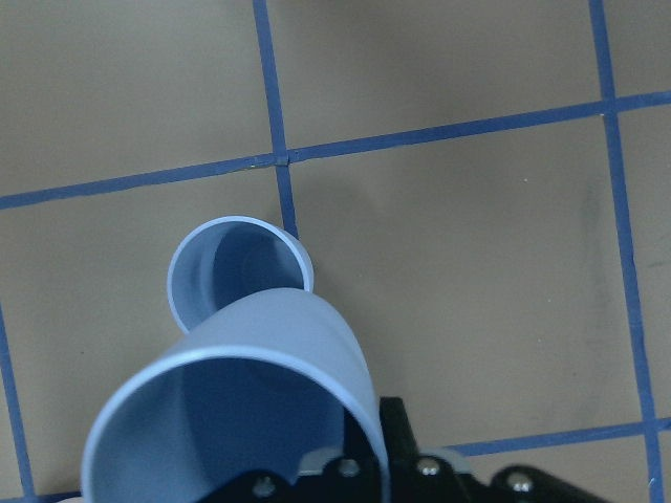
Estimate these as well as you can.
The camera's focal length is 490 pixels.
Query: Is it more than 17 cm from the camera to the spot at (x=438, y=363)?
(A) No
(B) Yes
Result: B
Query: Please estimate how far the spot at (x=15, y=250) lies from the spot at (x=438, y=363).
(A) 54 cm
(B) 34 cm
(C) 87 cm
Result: B
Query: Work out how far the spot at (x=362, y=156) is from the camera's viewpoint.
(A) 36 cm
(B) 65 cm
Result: A
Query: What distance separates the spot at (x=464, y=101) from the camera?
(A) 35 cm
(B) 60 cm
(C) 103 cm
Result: A
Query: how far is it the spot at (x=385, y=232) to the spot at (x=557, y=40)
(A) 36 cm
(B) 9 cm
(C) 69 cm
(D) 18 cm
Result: D
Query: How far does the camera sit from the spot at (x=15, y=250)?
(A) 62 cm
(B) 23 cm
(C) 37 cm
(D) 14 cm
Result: C
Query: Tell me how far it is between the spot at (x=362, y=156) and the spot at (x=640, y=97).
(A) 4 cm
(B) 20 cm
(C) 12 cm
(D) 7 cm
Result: B
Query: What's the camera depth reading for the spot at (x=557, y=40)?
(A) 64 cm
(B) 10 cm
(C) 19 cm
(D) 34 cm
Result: D
